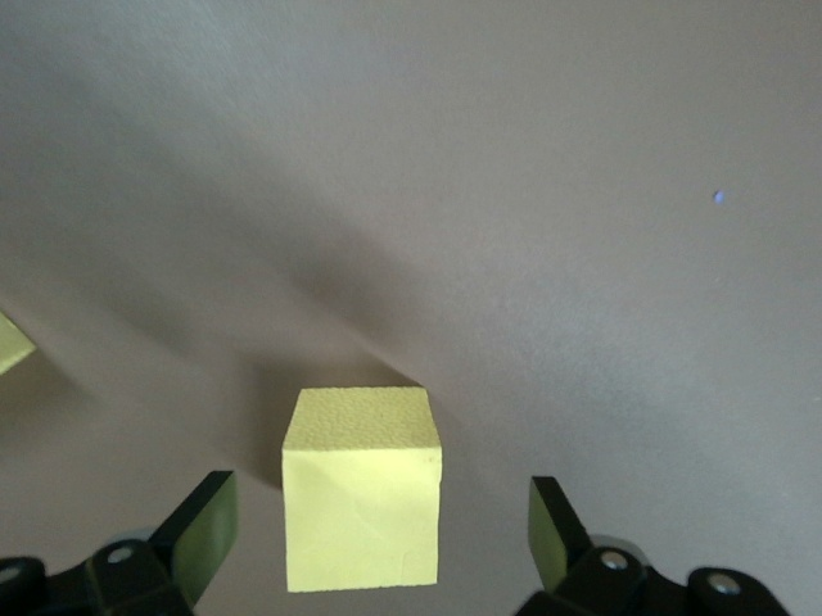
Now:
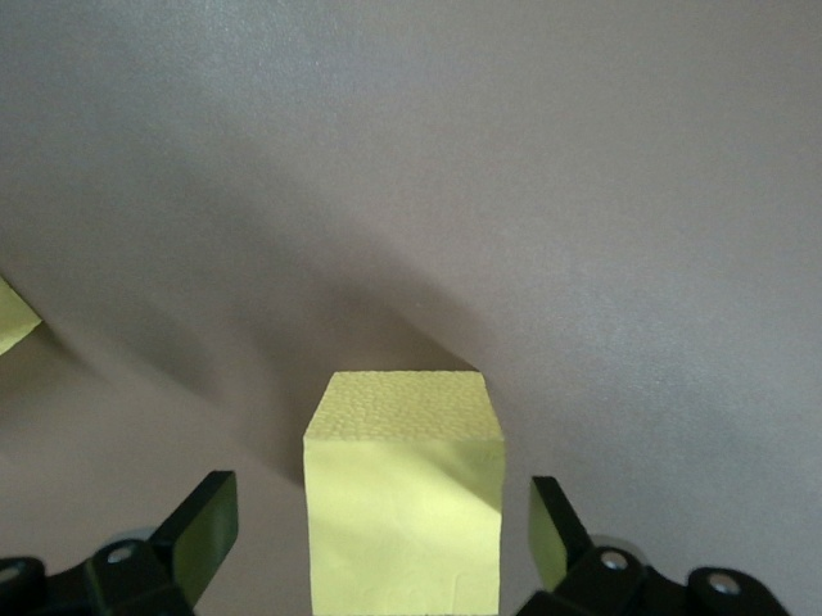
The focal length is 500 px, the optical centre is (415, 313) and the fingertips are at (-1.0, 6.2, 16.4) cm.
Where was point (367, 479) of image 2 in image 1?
[333, 480]
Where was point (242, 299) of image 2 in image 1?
[221, 316]
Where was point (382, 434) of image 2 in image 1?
[345, 445]
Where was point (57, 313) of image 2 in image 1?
[50, 340]
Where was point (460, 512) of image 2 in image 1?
[407, 504]
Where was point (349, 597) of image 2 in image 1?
[318, 575]
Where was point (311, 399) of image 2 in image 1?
[281, 412]
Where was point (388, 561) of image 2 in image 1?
[350, 544]
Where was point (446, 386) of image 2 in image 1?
[396, 401]
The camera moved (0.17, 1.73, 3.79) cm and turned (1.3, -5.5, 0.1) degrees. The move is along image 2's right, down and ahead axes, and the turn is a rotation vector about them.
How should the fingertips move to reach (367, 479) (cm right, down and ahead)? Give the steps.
In image 1: (333, 480)
Lens distortion: small
Without the rotation = (333, 480) rotated by (-1.3, 5.5, -0.1) degrees = (382, 491)
Disparity in x = 382 − 367 = 15 px
Pixels from centre = 382 − 415 = -33 px
Depth = (focal length × move right − pixels from centre × move ahead) ÷ disparity = (500 × 0.17 − (-33) × 3.79) ÷ 15 = (85 − (-125.07)) ÷ 15 = 210.07 ÷ 15 = 14.0 cm
Right of the camera = (x − centre x) × depth ÷ focal length = (367 − 415) × 14.0 ÷ 500 = -1.3 cm
Down from the camera = (y − centre y) × depth ÷ focal length = (479 − 313) × 14.0 ÷ 500 = 4.6 cm
From the fingertips = (right, down, depth) − fingertips = (-1.3, 4.6, 14.0) − (-1.0, 6.2, 16.4) = (-0.3, -1.6, -2.4) cm
Would closing now pinch that exact spot? maybe
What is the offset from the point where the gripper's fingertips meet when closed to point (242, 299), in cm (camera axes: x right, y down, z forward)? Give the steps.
In image 1: (221, 316)
Lens distortion: small
Without the rotation = (221, 316) rotated by (-1.3, 5.5, -0.1) degrees = (274, 327)
Disparity in x = 274 − 242 = 32 px
Pixels from centre = 274 − 415 = -141 px
Depth = (focal length × move right − pixels from centre × move ahead) ÷ disparity = (500 × 0.17 − (-141) × 3.79) ÷ 32 = (85 − (-534.39)) ÷ 32 = 619.39 ÷ 32 = 19.4 cm
Right of the camera = (x − centre x) × depth ÷ focal length = (242 − 415) × 19.4 ÷ 500 = -6.7 cm
Down from the camera = (y − centre y) × depth ÷ focal length = (299 − 313) × 19.4 ÷ 500 = -0.5 cm
From the fingertips = (right, down, depth) − fingertips = (-6.7, -0.5, 19.4) − (-1.0, 6.2, 16.4) = (-5.7, -6.7, 3.0) cm
Would closing now pinch that exact spot? no
